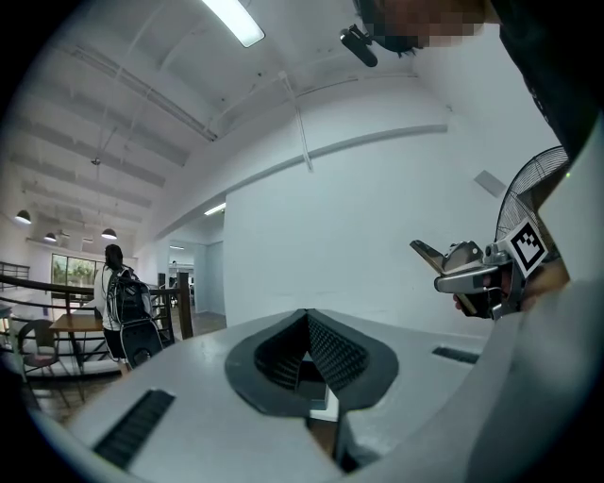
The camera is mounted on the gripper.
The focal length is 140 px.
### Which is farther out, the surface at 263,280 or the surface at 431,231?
the surface at 263,280

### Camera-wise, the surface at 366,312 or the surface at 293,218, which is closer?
the surface at 366,312

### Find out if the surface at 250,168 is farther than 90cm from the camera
yes

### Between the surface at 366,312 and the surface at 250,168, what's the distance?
165.1cm

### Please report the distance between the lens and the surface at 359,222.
91.6cm

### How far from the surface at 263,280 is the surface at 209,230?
443.7cm

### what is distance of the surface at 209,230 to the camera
443.4cm

